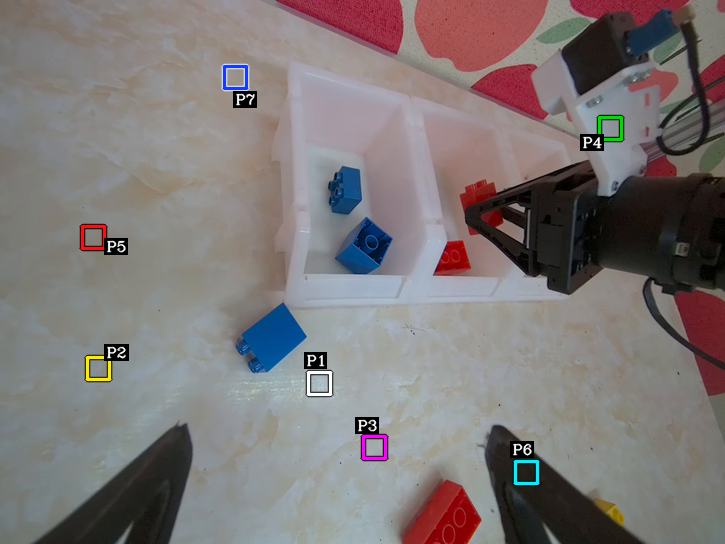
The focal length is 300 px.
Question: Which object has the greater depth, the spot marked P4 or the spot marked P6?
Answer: The spot marked P4.

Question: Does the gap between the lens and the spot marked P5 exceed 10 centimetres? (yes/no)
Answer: Yes.

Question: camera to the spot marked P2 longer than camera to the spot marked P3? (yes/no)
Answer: No.

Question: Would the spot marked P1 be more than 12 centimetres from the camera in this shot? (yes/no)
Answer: Yes.

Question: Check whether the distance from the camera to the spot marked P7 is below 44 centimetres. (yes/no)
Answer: Yes.

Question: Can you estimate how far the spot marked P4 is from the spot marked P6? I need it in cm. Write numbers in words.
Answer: Twenty-one centimetres.

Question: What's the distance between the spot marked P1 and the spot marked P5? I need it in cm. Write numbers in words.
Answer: Twenty-one centimetres.

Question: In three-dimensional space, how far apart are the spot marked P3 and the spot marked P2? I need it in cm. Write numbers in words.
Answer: Twenty-two centimetres.

